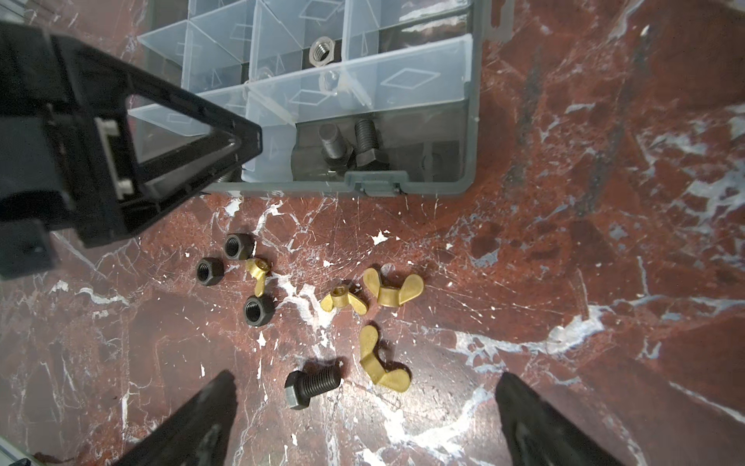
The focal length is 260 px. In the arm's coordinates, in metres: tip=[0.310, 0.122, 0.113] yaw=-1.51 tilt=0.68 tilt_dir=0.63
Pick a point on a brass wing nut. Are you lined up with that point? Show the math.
Brass wing nut: at (376, 366)
Where the gripper would land if it went straight down: (417, 321)
Gap right in the image ≈ -0.027 m
Gap up in the image ≈ -0.028 m
Image right, in the arm's axes = (cos(yaw), sin(yaw)) = (cos(-1.51), sin(-1.51)) = (0.061, -0.998)
Image up, in the arm's axes = (-sin(yaw), cos(yaw)) = (0.998, 0.061)
Move = gap right × image right + gap up × image up = -0.027 × (0.061, -0.998) + (-0.028) × (0.998, 0.061) = (-0.030, 0.025) m
Target = tip + move = (0.310, 0.122) + (-0.030, 0.025) = (0.280, 0.147) m
Distance to move = √((-0.030)² + 0.025²) = 0.039 m
Lined up (within 0.02 m)? 0.039 ≥ 0.02, so no
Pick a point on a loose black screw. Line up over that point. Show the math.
Loose black screw: at (312, 383)
Where the gripper would land if it went straight down: (417, 321)
Gap right in the image ≈ -0.078 m
Gap up in the image ≈ -0.046 m
Image right, in the arm's axes = (cos(yaw), sin(yaw)) = (cos(-1.51), sin(-1.51)) = (0.061, -0.998)
Image up, in the arm's axes = (-sin(yaw), cos(yaw)) = (0.998, 0.061)
Move = gap right × image right + gap up × image up = -0.078 × (0.061, -0.998) + (-0.046) × (0.998, 0.061) = (-0.051, 0.075) m
Target = tip + move = (0.310, 0.122) + (-0.051, 0.075) = (0.259, 0.197) m
Distance to move = √((-0.051)² + 0.075²) = 0.091 m
Lined up already (within 0.02 m)? 0.091 ≥ 0.02, so no
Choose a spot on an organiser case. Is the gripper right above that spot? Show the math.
Organiser case: at (472, 161)
Where the gripper would land if it went straight down: (417, 321)
Gap right in the image ≈ 0.041 m
Gap up in the image ≈ 0.090 m
Image right, in the arm's axes = (cos(yaw), sin(yaw)) = (cos(-1.51), sin(-1.51)) = (0.061, -0.998)
Image up, in the arm's axes = (-sin(yaw), cos(yaw)) = (0.998, 0.061)
Move = gap right × image right + gap up × image up = 0.041 × (0.061, -0.998) + 0.090 × (0.998, 0.061) = (0.092, -0.035) m
Target = tip + move = (0.310, 0.122) + (0.092, -0.035) = (0.402, 0.087) m
Distance to move = √(0.092² + (-0.035)²) = 0.098 m
Lined up (within 0.02 m)? 0.098 ≥ 0.02, so no
